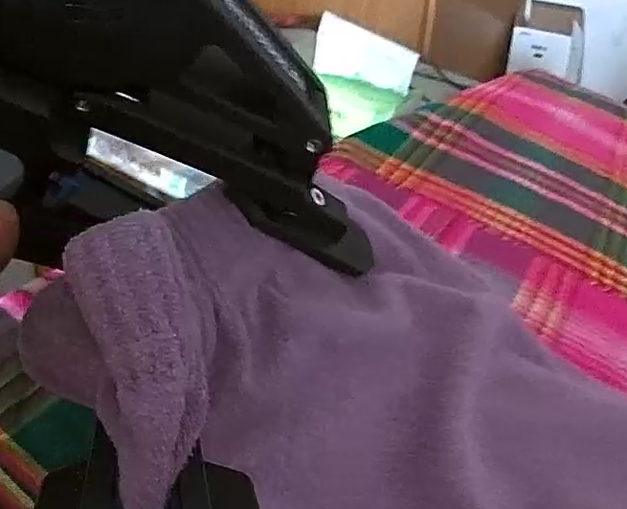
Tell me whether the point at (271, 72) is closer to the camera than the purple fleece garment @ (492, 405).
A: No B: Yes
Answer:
B: Yes
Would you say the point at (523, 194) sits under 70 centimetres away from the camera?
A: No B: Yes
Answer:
B: Yes
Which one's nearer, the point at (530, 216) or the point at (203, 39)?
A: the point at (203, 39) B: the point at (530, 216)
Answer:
A: the point at (203, 39)
